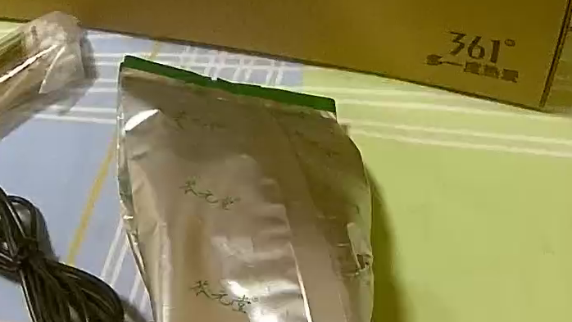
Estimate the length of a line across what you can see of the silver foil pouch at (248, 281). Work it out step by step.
True size ≈ 5.0 cm
Edges: (145, 284), (371, 279)
Size in the image = √((371 - 145)² + (284 - 279)²) = 226 px
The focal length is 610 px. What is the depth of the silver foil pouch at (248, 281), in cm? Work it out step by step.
Depth = focal length × true size / size in the image = 610 × 5.0 / 226 = 13.5 cm
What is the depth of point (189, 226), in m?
0.14
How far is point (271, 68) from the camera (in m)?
0.27
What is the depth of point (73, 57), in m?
0.28
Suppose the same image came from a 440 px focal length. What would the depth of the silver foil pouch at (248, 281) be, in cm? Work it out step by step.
Depth = focal length × true size / size in the image = 440 × 5.0 / 226 = 9.7 cm
